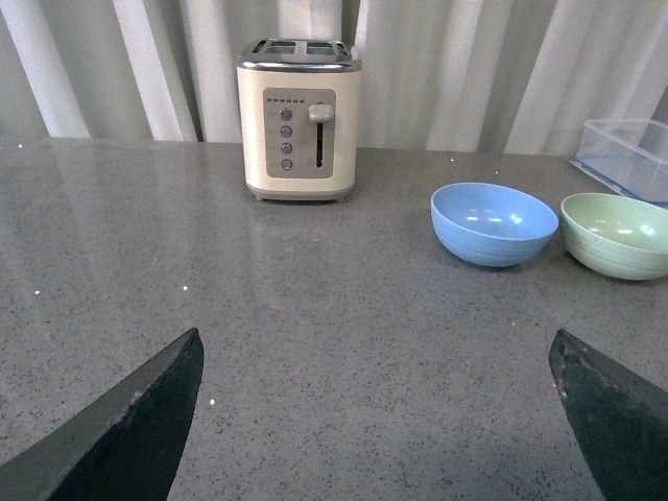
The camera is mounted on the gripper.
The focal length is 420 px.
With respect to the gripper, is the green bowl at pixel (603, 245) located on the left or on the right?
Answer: Right
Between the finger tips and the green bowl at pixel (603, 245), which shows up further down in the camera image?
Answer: The finger tips
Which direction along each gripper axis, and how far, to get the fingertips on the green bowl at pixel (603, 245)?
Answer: Right 265 mm, then down 130 mm, then forward 290 mm
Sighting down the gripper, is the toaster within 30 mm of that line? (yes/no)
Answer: No
